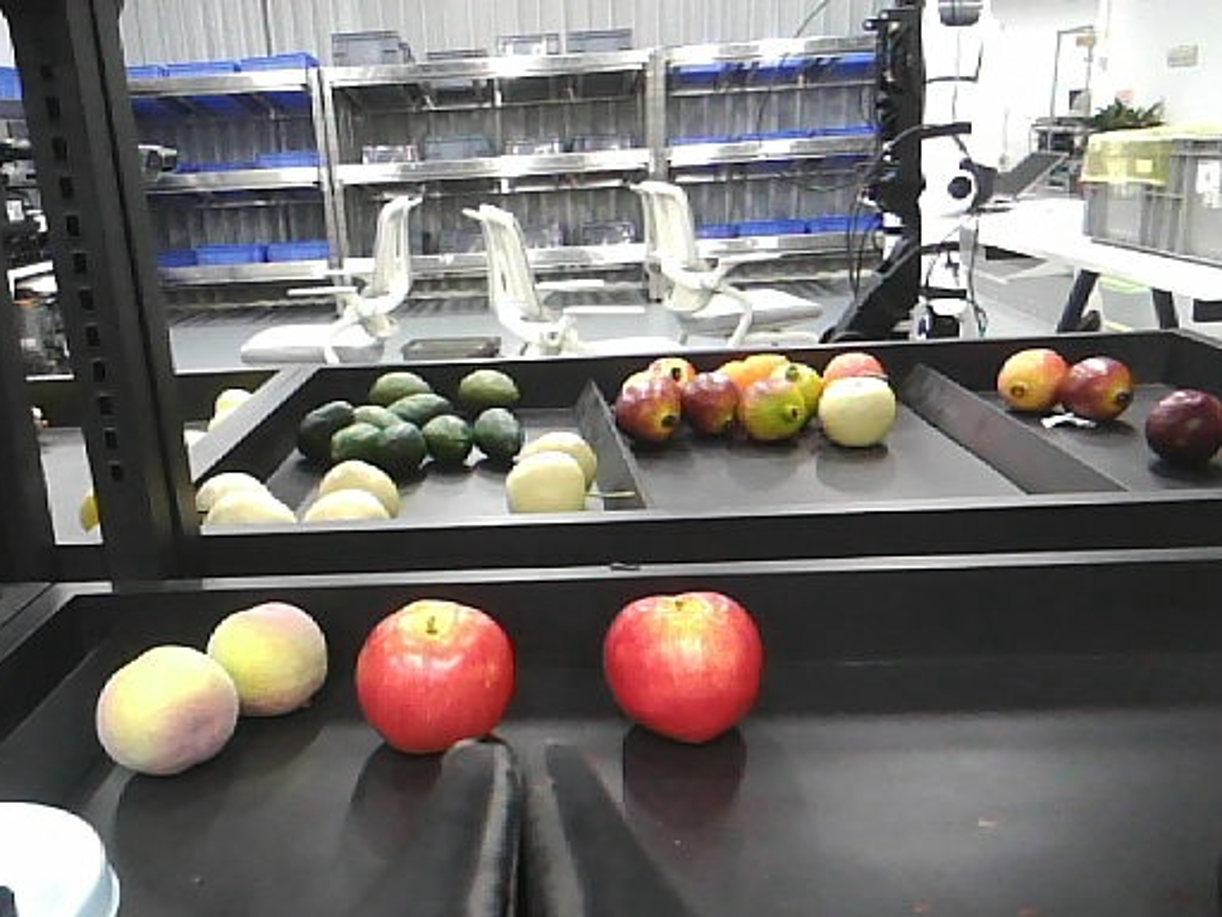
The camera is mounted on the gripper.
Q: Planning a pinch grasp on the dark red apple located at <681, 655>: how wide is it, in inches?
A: 3.8 inches.
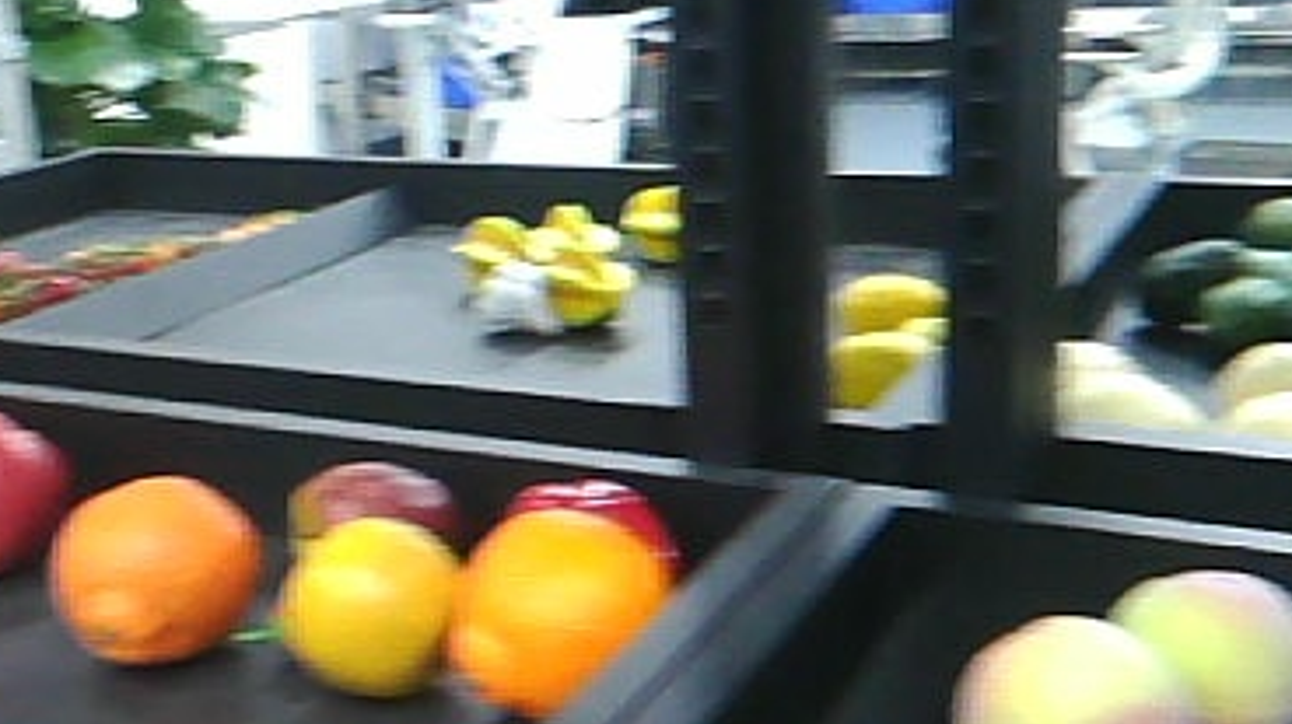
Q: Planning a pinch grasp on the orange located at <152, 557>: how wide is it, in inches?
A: 3.9 inches.
